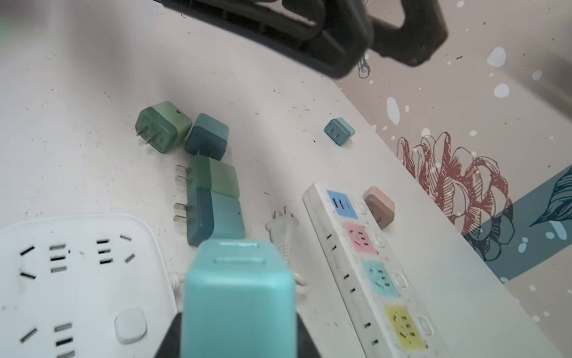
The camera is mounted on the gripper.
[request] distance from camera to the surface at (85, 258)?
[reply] About 16.8 centimetres.
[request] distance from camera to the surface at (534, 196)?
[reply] About 59.1 centimetres.
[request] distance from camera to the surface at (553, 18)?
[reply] About 57.9 centimetres.
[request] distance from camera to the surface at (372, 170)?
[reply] About 58.2 centimetres.
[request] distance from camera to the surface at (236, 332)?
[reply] About 6.7 centimetres.
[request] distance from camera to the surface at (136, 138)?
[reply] About 29.0 centimetres.
